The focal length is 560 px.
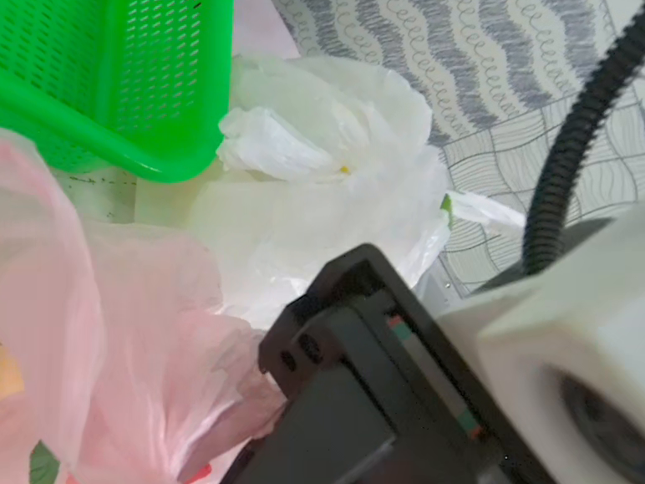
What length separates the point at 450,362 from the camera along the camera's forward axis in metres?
0.140

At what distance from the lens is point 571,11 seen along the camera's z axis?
25.24 inches

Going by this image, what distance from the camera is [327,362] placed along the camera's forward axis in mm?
132

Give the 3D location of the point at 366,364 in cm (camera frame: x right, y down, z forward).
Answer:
(0.9, 2.6, 13.0)

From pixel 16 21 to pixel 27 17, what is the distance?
11 millimetres

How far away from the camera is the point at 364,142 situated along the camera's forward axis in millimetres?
366

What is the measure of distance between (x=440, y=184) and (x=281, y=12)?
429 millimetres

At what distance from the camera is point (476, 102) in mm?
720

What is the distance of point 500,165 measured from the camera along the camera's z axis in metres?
0.759

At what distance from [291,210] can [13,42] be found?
21.1 cm

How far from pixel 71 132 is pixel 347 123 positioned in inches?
6.69

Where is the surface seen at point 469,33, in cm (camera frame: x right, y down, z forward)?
(14.9, -20.6, 67.9)

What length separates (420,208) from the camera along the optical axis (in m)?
0.369

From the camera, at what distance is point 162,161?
1.012 ft

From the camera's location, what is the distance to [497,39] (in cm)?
67.4

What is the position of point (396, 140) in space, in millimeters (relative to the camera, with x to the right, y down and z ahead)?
(41, -57, 374)
